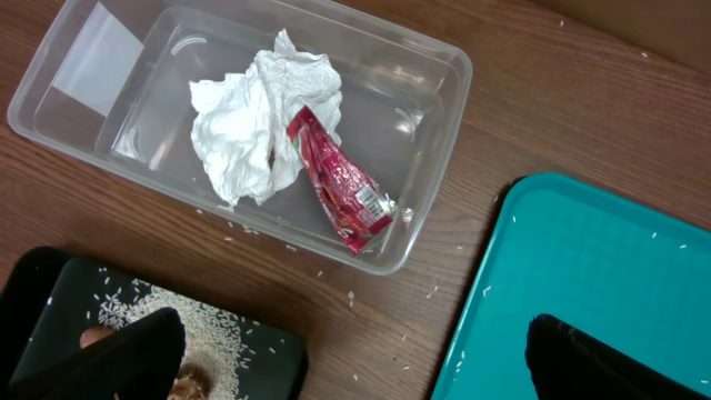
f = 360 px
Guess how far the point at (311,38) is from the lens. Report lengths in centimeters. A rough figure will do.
34 cm
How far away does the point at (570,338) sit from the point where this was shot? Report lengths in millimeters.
78 mm
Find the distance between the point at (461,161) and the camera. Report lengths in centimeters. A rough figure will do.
38 cm
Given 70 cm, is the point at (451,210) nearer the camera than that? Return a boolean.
true
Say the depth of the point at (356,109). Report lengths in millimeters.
381 mm
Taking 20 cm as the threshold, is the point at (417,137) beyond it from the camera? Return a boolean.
true
